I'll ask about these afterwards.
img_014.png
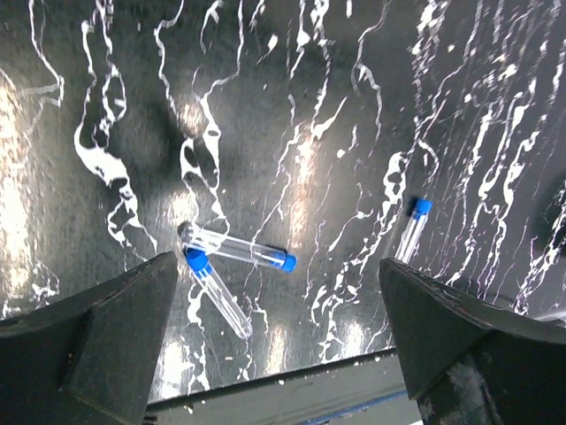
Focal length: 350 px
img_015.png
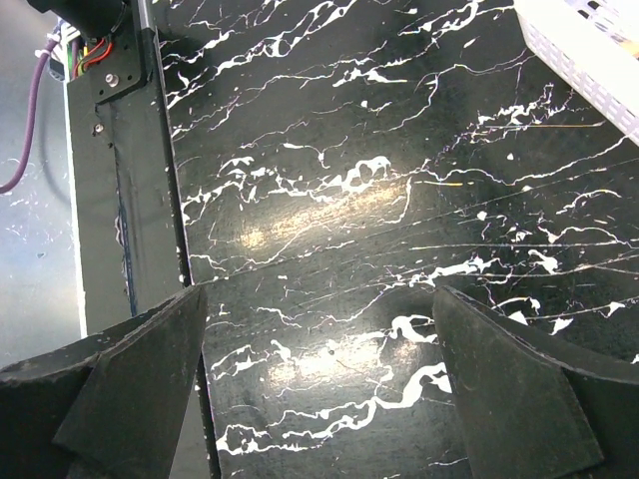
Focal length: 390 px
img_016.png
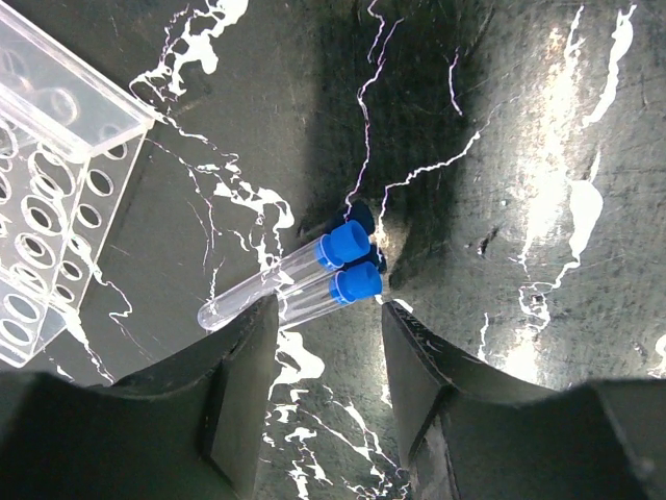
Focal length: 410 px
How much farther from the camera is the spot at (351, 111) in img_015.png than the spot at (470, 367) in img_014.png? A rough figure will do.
0.26 m
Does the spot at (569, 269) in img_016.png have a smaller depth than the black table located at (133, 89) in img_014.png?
Yes
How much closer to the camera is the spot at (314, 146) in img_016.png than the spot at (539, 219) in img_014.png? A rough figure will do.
0.29 m
